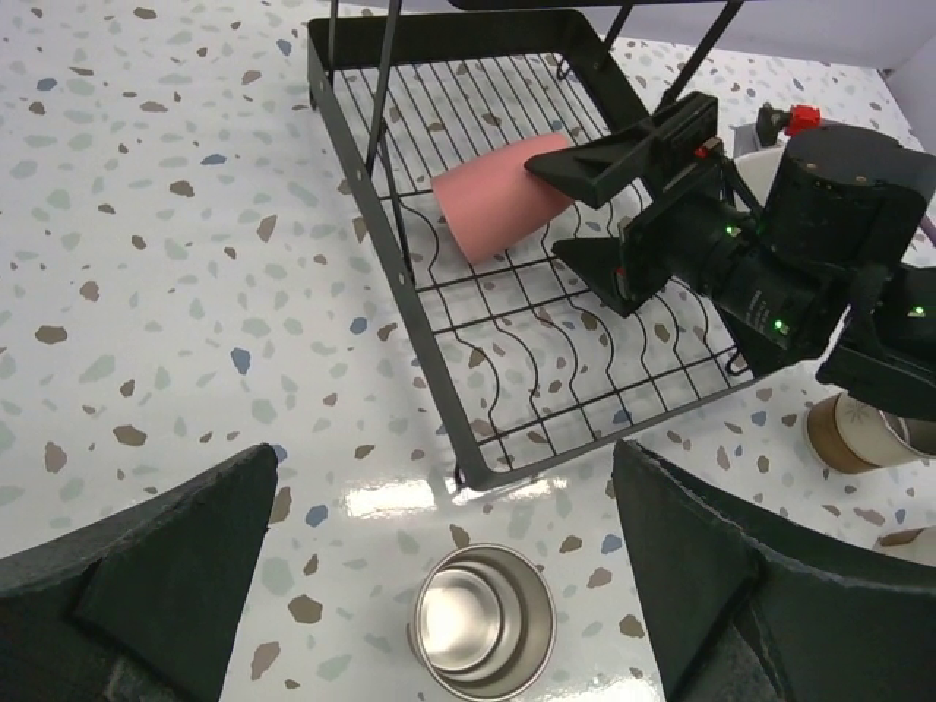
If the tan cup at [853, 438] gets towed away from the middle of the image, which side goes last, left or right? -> Left.
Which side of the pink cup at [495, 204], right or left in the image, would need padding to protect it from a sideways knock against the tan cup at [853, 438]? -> Right.
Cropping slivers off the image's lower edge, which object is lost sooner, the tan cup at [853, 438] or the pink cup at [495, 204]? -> The tan cup.
